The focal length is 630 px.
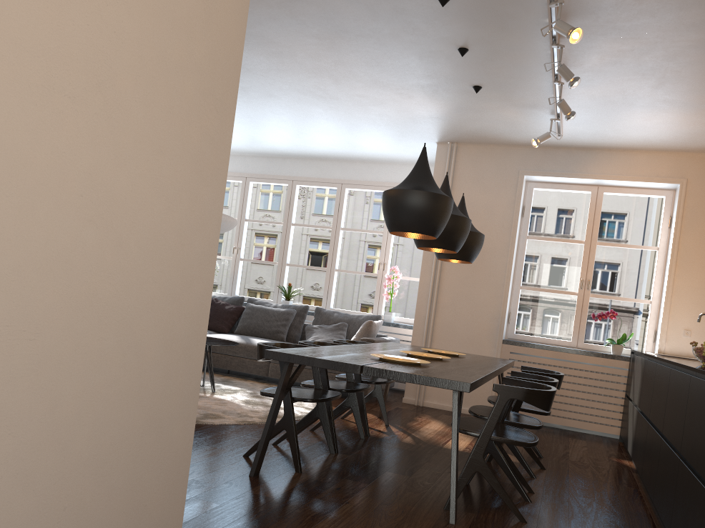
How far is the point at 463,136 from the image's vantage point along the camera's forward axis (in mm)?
6444

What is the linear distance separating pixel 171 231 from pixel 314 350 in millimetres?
2235

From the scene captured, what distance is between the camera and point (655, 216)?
173ft

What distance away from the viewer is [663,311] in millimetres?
5911

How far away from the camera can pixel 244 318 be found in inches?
294

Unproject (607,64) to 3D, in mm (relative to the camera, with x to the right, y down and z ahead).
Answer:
(1710, -1333, 4336)

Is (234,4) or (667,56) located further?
(667,56)

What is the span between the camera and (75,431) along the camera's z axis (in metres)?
1.27

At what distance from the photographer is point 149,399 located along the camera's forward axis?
149cm

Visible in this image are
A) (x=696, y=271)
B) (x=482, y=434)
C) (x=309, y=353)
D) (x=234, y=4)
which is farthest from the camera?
(x=696, y=271)

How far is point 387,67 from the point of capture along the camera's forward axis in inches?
193

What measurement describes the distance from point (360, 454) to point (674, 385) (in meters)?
1.92

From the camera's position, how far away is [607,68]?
4.40 metres

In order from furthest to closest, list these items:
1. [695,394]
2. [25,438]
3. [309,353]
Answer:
[309,353] > [695,394] > [25,438]

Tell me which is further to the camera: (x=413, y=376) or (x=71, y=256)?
(x=413, y=376)

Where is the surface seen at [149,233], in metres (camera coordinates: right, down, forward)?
(-0.46, -0.07, 1.43)

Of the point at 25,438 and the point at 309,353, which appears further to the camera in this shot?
the point at 309,353

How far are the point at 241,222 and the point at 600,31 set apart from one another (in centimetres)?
561

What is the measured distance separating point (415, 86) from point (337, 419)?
2.81 meters

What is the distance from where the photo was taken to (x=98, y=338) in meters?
1.31

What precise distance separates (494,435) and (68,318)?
2.47m

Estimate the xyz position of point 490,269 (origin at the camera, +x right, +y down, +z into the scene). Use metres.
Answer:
(1.42, 0.06, 6.49)

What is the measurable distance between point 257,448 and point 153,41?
2404 millimetres
